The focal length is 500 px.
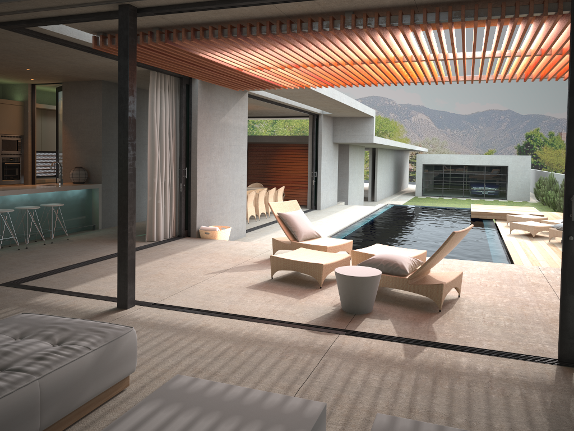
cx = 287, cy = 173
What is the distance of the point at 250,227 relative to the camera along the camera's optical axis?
12520 mm

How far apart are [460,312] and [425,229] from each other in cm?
812

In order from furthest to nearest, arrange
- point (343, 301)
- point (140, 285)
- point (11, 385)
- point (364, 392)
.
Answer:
1. point (140, 285)
2. point (343, 301)
3. point (364, 392)
4. point (11, 385)

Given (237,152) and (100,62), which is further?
(237,152)

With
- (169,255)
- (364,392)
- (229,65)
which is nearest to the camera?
(364,392)

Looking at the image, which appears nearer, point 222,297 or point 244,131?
point 222,297

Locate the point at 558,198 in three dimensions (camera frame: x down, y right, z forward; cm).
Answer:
(111, 1234, 2255)

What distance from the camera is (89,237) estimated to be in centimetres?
892

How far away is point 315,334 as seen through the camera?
14.0 feet

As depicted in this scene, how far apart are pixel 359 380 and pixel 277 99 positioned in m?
10.00

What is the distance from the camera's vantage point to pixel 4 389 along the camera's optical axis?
7.69 feet

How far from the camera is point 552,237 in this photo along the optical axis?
11.8 meters

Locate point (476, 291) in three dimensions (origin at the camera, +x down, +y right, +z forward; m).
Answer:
(1.37, 2.22, 5.79)

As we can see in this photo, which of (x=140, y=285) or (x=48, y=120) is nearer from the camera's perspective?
(x=140, y=285)

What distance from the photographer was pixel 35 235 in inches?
337

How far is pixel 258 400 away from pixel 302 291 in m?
3.10

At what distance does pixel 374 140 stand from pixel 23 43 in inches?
513

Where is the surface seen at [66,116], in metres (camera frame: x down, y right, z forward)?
(-1.17, -4.49, 10.11)

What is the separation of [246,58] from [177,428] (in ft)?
16.2

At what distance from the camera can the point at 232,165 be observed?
10491 mm

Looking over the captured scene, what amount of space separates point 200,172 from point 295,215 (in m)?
2.47

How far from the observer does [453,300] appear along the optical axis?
17.7 feet

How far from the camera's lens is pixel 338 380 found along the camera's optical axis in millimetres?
3392
